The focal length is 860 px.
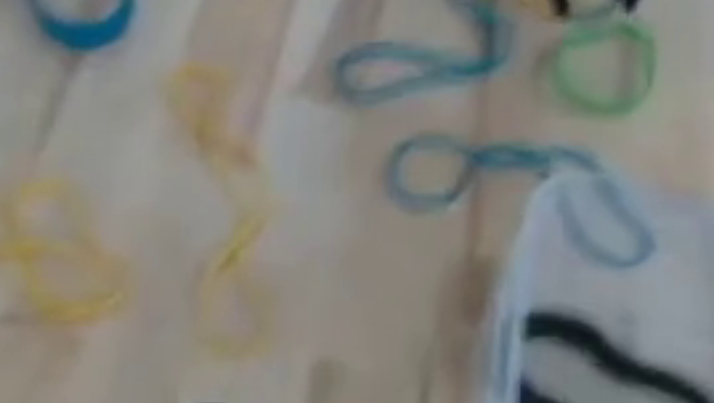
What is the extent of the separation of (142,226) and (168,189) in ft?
0.071

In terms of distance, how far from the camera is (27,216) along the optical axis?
0.347m

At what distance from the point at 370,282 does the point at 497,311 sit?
55 millimetres

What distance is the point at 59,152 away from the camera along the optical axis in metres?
0.368

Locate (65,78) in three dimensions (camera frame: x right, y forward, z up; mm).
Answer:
(-132, 390, 55)

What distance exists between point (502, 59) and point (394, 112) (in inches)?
2.73

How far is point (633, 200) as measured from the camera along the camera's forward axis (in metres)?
0.408

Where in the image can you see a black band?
[667, 401]

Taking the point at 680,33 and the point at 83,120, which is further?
the point at 680,33

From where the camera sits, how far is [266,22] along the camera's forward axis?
1.413 ft

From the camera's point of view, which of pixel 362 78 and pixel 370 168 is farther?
pixel 362 78

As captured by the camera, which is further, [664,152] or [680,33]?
[680,33]

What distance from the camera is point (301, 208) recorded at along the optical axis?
37.3 centimetres

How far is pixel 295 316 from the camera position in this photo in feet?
1.128

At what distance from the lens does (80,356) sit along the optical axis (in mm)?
318

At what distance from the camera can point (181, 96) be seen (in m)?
0.396

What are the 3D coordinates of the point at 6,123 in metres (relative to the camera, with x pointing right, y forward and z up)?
(-0.152, 0.371, 0.034)

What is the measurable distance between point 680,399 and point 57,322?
0.251 m
